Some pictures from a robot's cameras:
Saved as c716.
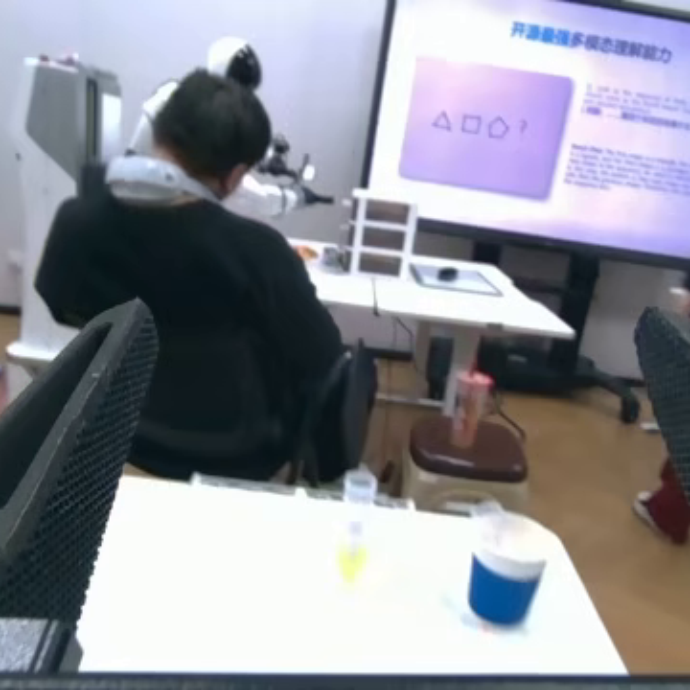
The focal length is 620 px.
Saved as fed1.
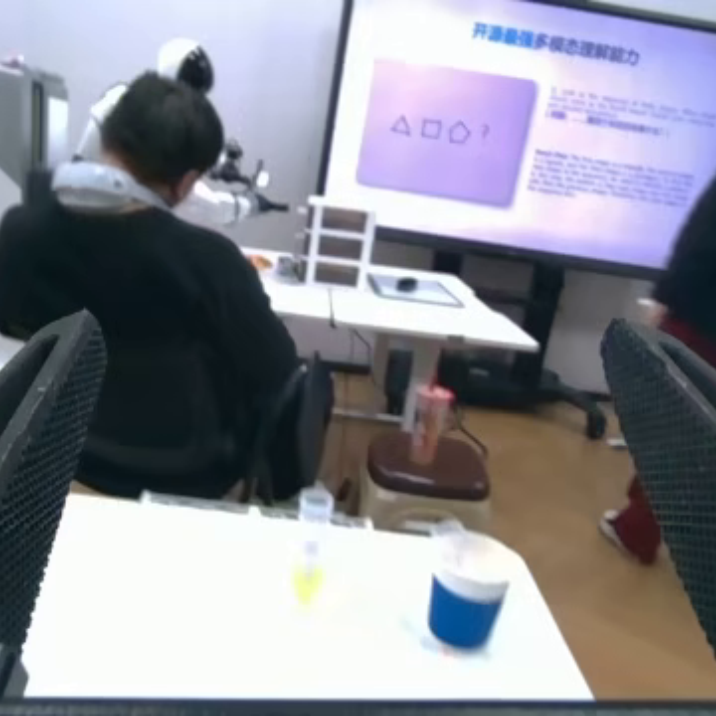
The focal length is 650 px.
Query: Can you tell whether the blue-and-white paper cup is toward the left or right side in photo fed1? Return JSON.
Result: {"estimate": "right"}
